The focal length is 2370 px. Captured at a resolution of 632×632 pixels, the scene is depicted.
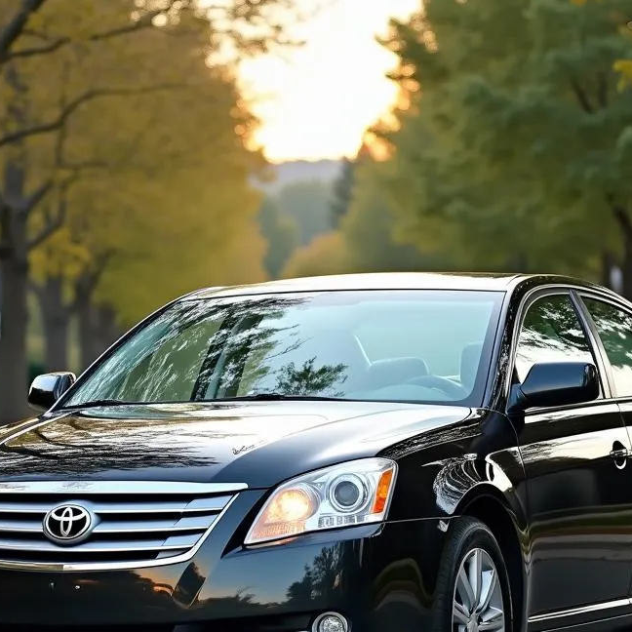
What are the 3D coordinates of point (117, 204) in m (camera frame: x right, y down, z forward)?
(-3.91, -2.20, 46.85)

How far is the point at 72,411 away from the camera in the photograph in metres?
9.34

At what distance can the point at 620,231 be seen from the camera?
144 ft

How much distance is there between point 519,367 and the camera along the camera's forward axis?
9.30m

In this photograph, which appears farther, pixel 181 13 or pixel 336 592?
pixel 181 13

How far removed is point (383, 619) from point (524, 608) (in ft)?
3.36

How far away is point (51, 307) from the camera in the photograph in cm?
5555

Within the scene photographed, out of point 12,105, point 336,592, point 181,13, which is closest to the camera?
point 336,592

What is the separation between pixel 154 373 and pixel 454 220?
115 feet

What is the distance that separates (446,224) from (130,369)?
3638 cm

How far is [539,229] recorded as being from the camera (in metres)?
42.0

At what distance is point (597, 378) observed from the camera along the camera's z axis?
9654mm

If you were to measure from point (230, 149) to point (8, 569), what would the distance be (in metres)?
38.9

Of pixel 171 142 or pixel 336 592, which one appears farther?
pixel 171 142

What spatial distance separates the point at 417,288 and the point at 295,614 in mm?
2196

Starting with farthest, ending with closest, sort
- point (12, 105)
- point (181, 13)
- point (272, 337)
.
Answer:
point (12, 105), point (181, 13), point (272, 337)

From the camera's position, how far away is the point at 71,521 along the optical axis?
25.8 feet

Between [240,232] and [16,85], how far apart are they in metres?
32.6

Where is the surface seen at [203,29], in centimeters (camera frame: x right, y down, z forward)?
(-156, -396, 3295)

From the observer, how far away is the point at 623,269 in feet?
152

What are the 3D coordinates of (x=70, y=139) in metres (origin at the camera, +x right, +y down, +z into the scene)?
(-4.33, -3.11, 41.99)

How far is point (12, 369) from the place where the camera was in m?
42.0

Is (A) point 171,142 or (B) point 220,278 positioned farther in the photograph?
(B) point 220,278
